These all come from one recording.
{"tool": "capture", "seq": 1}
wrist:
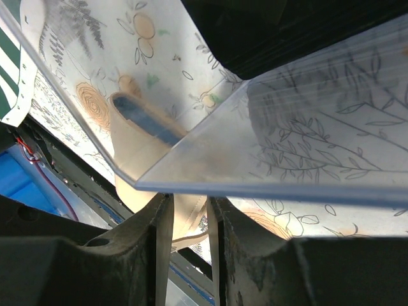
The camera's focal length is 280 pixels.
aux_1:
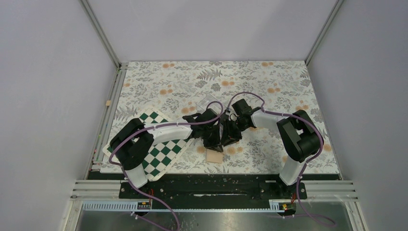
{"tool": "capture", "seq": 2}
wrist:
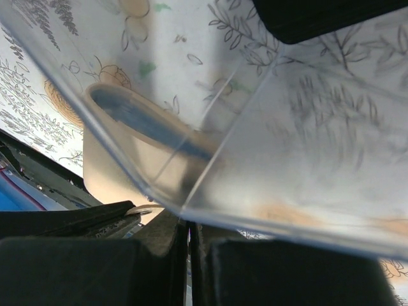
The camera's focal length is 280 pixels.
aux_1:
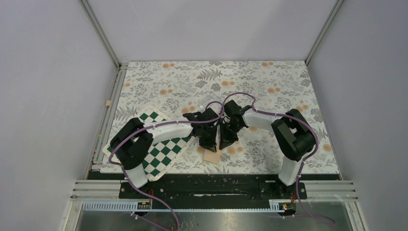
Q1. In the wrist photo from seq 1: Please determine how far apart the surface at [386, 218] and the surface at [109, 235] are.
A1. 9.7 cm

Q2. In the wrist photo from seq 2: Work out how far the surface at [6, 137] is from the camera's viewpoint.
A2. 30.7 cm

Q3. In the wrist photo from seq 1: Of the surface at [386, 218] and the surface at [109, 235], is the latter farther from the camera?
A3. No

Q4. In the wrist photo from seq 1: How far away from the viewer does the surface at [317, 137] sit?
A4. 10.0 cm

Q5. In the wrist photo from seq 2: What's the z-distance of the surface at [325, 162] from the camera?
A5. 10.5 cm

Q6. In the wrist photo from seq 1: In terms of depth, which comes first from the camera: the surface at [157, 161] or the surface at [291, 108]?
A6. The surface at [291, 108]

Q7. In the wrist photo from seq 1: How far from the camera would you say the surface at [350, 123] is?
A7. 8.9 cm

